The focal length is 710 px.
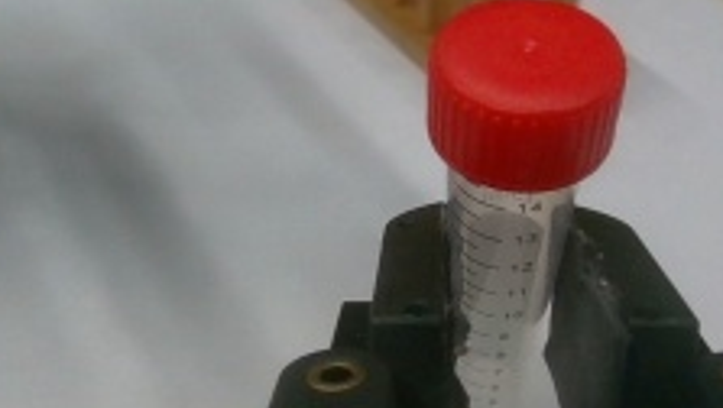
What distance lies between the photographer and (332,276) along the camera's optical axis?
0.949 ft

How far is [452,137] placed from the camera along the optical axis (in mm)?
67

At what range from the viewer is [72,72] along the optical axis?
386mm

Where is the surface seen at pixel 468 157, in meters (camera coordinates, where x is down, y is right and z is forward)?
(-0.004, 0.010, 0.067)

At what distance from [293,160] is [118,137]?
8.6 cm

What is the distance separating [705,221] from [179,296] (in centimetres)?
22.6

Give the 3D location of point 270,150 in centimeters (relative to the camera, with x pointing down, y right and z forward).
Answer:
(-2.5, -4.2, 34.0)

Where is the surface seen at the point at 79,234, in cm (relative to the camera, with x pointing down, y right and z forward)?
(1.3, -11.9, 31.1)

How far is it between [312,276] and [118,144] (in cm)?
12.6

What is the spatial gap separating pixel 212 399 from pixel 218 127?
14.5 cm

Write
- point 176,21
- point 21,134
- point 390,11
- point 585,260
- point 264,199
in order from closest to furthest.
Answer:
point 585,260 < point 264,199 < point 21,134 < point 390,11 < point 176,21

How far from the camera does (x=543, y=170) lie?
66 mm

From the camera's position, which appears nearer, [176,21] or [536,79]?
[536,79]

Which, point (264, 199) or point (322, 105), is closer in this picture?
point (264, 199)

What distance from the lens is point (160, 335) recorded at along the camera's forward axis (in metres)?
0.275

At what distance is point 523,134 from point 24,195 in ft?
1.025

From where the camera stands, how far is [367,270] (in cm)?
29.0

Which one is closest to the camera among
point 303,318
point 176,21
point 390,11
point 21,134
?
point 303,318

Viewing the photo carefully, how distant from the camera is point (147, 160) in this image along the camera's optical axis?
339 millimetres

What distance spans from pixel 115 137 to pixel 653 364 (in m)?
0.320

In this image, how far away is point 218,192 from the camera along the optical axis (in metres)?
0.324

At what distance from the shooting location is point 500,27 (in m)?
0.067

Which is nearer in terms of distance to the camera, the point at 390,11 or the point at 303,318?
the point at 303,318
